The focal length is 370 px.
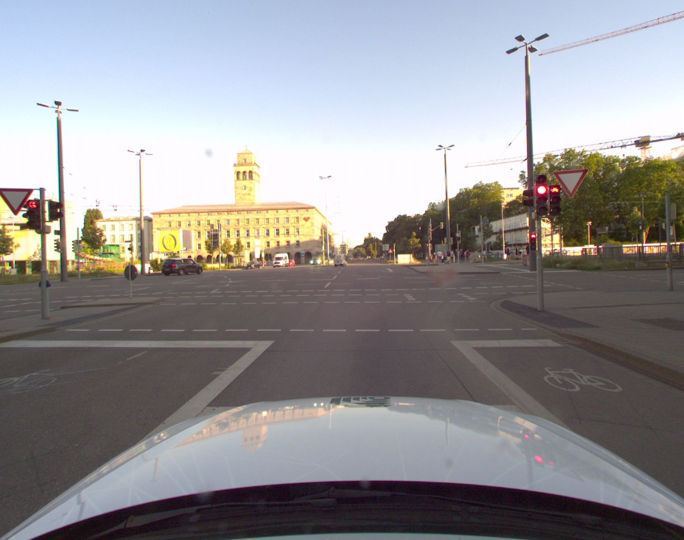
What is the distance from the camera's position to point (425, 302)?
11940mm

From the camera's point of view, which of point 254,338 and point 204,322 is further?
point 204,322

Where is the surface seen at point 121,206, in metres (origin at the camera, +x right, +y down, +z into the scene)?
(-21.00, -6.02, 35.83)

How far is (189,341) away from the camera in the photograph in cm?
694

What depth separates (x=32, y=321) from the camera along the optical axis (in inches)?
396

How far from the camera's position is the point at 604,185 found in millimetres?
73306

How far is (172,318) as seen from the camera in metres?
9.81

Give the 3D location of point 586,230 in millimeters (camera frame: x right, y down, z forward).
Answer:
(50068, -8035, 73371)

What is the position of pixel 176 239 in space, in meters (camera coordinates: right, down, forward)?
(-33.71, -6.15, 76.76)

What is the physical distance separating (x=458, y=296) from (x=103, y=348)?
10726 millimetres

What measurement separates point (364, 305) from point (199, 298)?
6.86 m

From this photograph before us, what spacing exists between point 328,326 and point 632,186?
8194 cm

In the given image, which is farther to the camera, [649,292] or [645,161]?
[645,161]

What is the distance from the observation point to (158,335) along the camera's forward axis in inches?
301

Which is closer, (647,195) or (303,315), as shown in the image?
(303,315)

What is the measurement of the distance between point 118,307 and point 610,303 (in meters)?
15.2

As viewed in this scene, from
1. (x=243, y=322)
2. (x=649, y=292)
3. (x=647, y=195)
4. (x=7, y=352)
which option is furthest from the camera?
(x=647, y=195)

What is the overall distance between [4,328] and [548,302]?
46.4 ft

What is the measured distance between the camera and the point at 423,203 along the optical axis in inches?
1520

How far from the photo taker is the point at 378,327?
317 inches

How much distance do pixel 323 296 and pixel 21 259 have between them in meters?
69.7

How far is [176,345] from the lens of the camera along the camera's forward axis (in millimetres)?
6669

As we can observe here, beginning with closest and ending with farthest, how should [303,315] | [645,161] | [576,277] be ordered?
[303,315] → [576,277] → [645,161]
